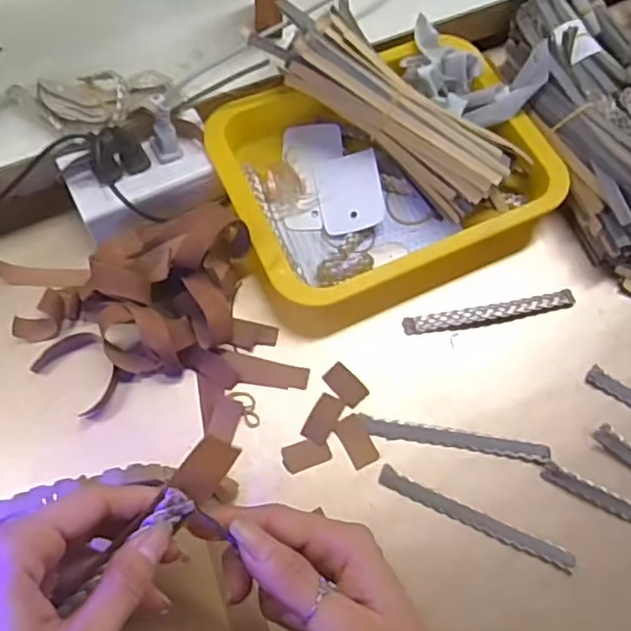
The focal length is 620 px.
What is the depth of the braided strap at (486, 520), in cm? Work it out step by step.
Endpoints: (379, 473), (575, 566)
Actual size ≈ 15.1 cm
Size in pixels = √((575 − 379)² + (566 − 473)²) = 217 px
Depth = focal length × actual size / size in pixels = 620 × 15.1 / 217 = 43.1 cm
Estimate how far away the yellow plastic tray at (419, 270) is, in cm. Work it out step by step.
Endpoints: (251, 260), (546, 137)
Actual size ≈ 26.3 cm
Size in pixels = √((546 − 251)² + (260 − 137)²) = 320 px
Depth = focal length × actual size / size in pixels = 620 × 26.3 / 320 = 51.0 cm
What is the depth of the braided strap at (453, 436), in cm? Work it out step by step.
Endpoints: (364, 425), (550, 455)
Actual size ≈ 13.7 cm
Size in pixels = √((550 − 364)² + (455 − 425)²) = 188 px
Depth = focal length × actual size / size in pixels = 620 × 13.7 / 188 = 45.2 cm
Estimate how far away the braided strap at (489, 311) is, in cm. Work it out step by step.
Endpoints: (403, 329), (574, 298)
Actual size ≈ 13.7 cm
Size in pixels = √((574 − 403)² + (329 − 298)²) = 174 px
Depth = focal length × actual size / size in pixels = 620 × 13.7 / 174 = 48.8 cm
